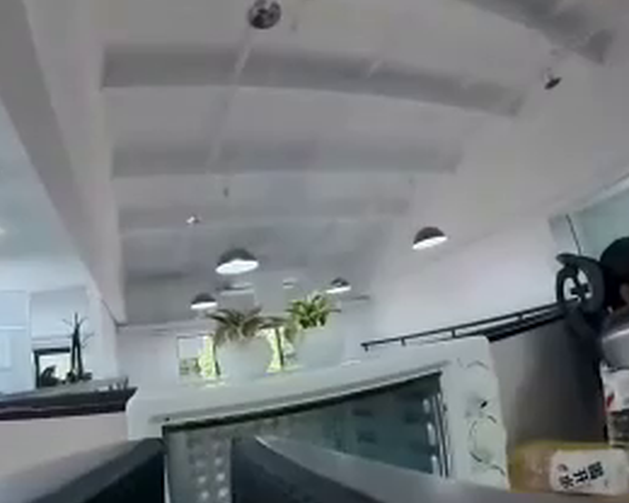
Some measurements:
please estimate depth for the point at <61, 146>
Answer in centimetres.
I'd estimate 142.6 cm.
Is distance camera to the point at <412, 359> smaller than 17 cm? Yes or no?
no
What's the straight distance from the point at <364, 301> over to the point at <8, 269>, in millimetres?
Somewhere around 6043 mm.
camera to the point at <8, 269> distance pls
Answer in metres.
Its depth is about 3.840 m.
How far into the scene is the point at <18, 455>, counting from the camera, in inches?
Roughly 14.5 in.
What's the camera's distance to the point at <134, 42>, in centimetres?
Roughly 257.5 cm from the viewpoint.
